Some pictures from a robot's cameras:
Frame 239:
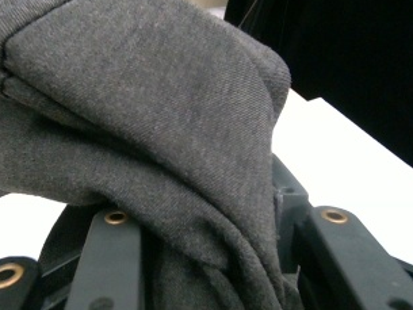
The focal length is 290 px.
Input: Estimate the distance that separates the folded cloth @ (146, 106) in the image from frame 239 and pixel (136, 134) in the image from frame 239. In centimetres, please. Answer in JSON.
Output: {"answer_cm": 0.8}
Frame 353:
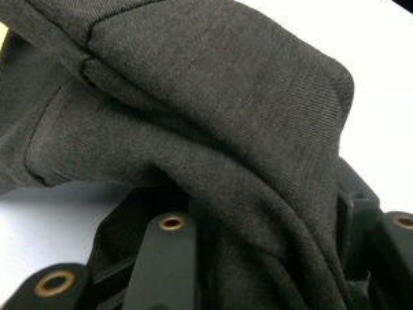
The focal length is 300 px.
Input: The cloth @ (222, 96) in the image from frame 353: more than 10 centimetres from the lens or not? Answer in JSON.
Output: {"answer": false}
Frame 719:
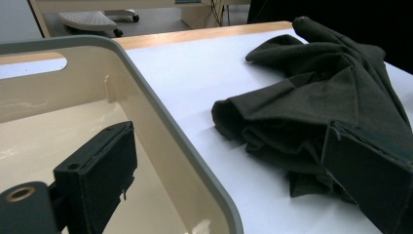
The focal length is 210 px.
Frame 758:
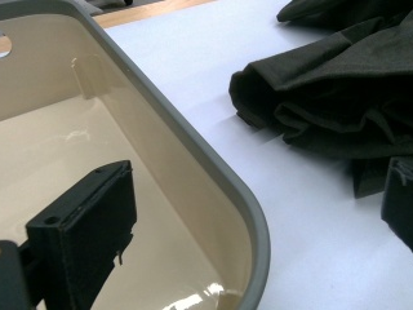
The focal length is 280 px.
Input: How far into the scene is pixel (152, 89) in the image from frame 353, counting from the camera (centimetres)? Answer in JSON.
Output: {"answer_cm": 7.1}
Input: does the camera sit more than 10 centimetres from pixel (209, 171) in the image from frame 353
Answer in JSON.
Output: {"answer": false}
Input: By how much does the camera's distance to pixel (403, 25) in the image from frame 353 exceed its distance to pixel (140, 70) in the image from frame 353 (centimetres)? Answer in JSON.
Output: {"answer_cm": 29.0}
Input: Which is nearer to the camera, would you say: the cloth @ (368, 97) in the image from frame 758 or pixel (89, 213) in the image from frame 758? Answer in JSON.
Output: {"answer": "pixel (89, 213) in the image from frame 758"}
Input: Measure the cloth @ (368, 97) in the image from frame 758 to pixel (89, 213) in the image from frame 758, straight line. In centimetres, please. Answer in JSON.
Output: {"answer_cm": 17.9}
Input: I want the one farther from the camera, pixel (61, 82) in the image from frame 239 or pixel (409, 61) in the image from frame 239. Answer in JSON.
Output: {"answer": "pixel (409, 61) in the image from frame 239"}
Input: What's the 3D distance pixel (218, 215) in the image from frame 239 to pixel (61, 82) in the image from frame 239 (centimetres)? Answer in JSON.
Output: {"answer_cm": 4.8}
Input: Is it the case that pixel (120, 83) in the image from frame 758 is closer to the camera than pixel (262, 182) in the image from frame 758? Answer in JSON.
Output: {"answer": true}
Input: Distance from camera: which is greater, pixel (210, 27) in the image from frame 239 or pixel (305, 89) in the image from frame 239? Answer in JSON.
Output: {"answer": "pixel (305, 89) in the image from frame 239"}
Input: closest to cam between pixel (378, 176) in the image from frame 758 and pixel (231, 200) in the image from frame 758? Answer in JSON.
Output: {"answer": "pixel (231, 200) in the image from frame 758"}
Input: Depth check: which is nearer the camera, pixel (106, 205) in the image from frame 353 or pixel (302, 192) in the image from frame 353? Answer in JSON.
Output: {"answer": "pixel (302, 192) in the image from frame 353"}
